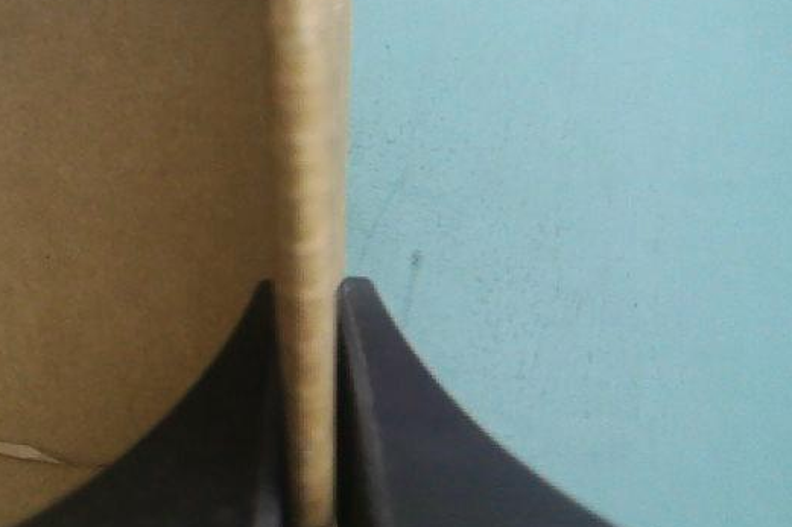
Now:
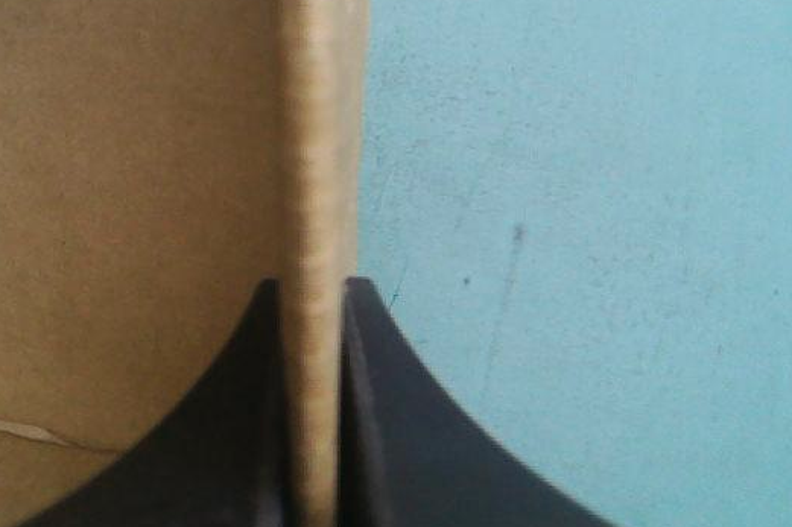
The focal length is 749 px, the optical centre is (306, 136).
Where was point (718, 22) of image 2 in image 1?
[577, 81]
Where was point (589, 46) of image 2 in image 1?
[471, 101]
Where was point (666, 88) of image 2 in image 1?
[536, 136]
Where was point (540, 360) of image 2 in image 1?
[436, 369]
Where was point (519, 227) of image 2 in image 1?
[415, 253]
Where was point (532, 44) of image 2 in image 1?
[424, 101]
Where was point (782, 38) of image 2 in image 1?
[630, 94]
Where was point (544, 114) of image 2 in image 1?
[436, 158]
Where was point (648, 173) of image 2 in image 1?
[523, 206]
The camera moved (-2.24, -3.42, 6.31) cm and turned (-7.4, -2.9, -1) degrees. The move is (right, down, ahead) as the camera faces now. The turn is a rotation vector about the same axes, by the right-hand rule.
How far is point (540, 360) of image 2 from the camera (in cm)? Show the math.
Match in image 1: (436, 369)
Lens distortion: small
With the camera's turn undone = (436, 369) rotated by (7.4, 2.9, 1) degrees = (468, 271)
Parallax in y = 271 - 360 = -89 px
Pixels from centre = 271 - 136 = 135 px
Depth = (focal length * move down - pixels from centre * move ahead) / parallax = (749 * (-3.42) - 135 * 6.31) / (-89) = (-2561.58 - 851.85) / (-89) = -3413.43 / (-89) = 38.4 cm
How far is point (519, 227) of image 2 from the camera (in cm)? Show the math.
Match in image 1: (415, 253)
Lens distortion: small
With the camera's turn undone = (415, 253) rotated by (7.4, 2.9, 1) degrees = (451, 158)
Parallax in y = 158 - 227 = -69 px
Pixels from centre = 158 - 136 = 22 px
Depth = (focal length * move down - pixels from centre * move ahead) / parallax = (749 * (-3.42) - 22 * 6.31) / (-69) = (-2561.58 - 138.82) / (-69) = -2700.4 / (-69) = 39.1 cm
